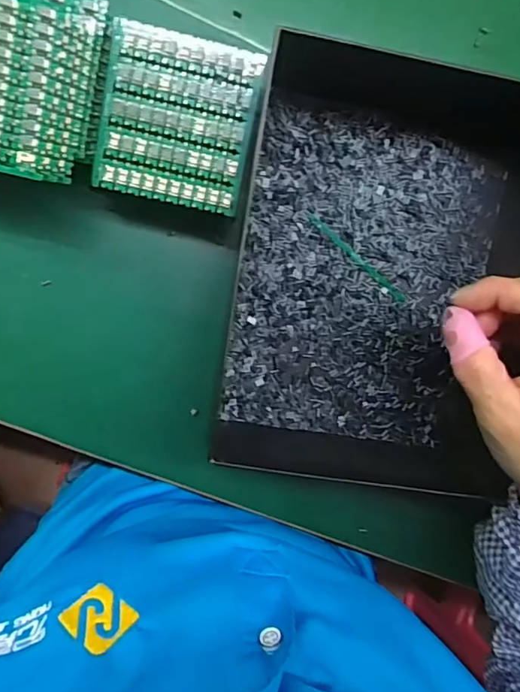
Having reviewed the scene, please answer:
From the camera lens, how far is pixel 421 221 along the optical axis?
1.182ft

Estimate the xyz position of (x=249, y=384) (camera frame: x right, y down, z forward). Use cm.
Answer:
(-0.7, 2.7, 36.8)

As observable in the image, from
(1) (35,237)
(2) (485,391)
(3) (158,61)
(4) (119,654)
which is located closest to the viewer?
(4) (119,654)

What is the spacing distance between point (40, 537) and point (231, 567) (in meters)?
0.202

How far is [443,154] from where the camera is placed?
354 mm

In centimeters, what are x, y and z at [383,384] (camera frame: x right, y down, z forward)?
(8.9, 2.8, 37.8)

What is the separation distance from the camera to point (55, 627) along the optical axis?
21.8cm

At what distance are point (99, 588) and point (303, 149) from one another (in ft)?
0.919

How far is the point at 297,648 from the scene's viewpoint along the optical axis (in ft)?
0.785

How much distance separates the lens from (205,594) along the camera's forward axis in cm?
24.9

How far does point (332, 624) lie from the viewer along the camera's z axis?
25.6 cm

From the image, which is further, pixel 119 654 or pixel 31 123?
pixel 31 123

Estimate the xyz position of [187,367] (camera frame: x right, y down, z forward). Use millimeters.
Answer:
(-51, 15, 366)

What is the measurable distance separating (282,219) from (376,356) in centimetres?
11.7

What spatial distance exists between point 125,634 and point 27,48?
271 millimetres

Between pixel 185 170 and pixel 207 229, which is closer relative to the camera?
pixel 185 170

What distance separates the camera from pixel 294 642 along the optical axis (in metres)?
0.240

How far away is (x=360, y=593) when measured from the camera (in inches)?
11.27

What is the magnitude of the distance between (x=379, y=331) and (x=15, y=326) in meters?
0.250

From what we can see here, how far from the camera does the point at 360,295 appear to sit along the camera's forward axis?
366 mm

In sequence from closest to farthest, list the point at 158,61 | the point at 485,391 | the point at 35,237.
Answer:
the point at 485,391 < the point at 158,61 < the point at 35,237

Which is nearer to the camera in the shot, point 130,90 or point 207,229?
point 130,90

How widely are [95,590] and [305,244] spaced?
240 mm
